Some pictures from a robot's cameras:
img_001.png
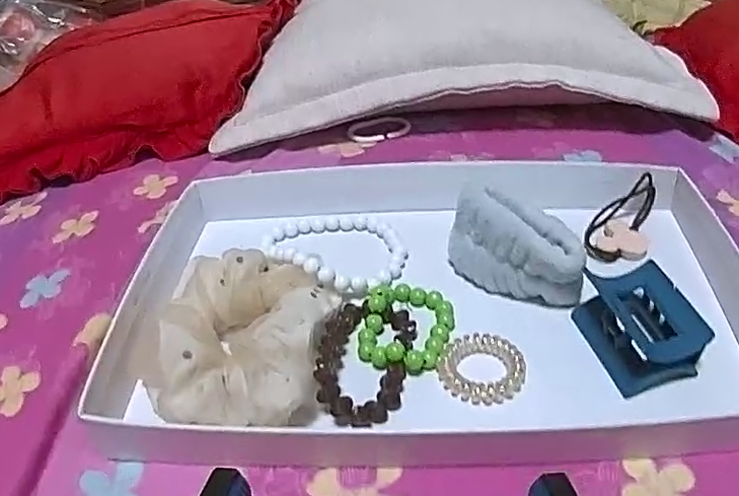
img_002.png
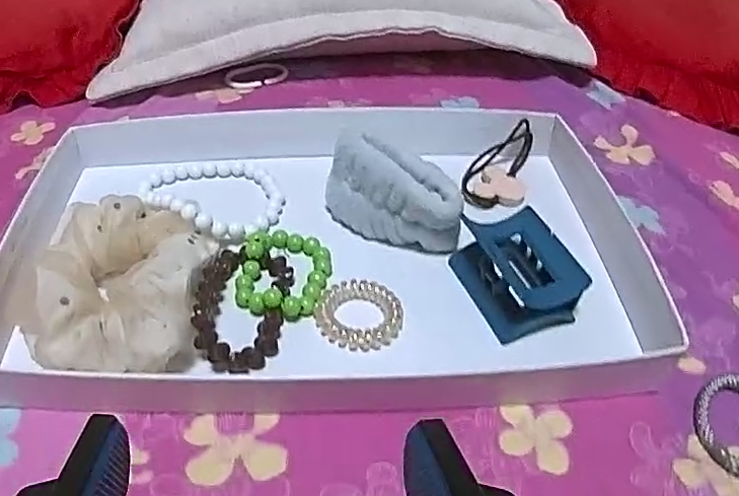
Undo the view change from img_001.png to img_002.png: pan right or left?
Left.
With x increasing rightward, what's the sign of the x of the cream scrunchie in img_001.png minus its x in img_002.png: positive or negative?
Positive.
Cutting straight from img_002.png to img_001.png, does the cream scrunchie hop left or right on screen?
Right.
